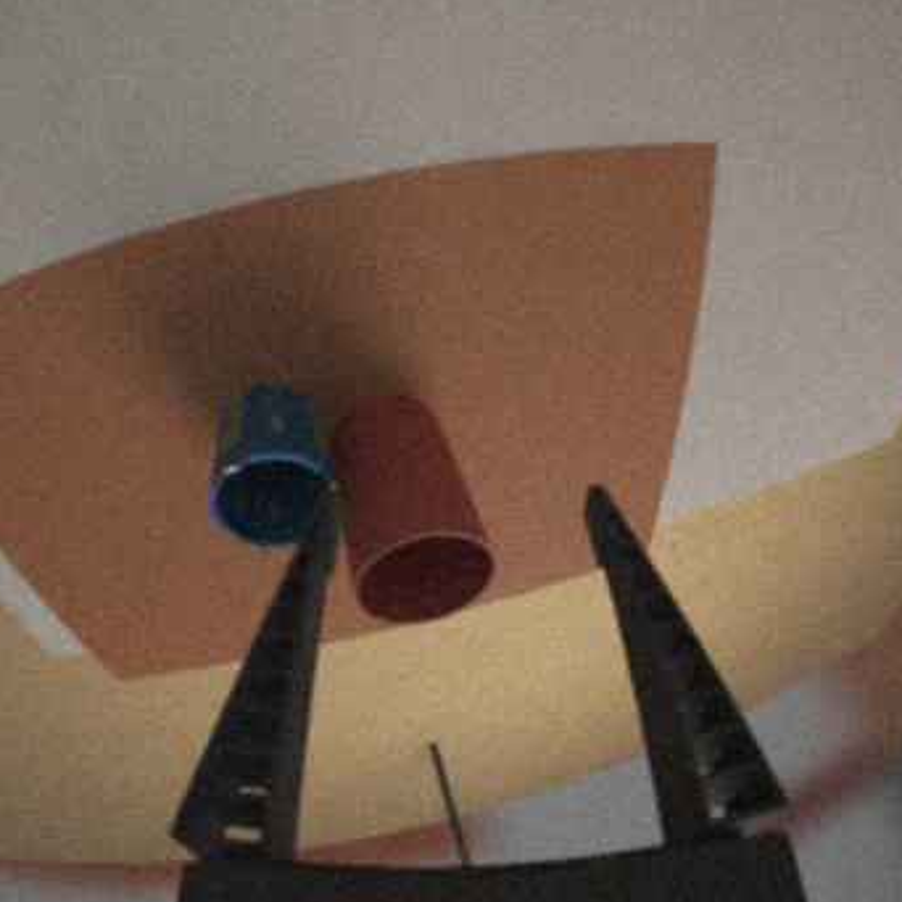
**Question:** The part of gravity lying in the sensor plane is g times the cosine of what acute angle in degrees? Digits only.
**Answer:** 47

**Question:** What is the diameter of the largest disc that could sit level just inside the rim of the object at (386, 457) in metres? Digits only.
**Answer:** 0.082

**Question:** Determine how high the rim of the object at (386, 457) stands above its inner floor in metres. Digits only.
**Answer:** 0.128

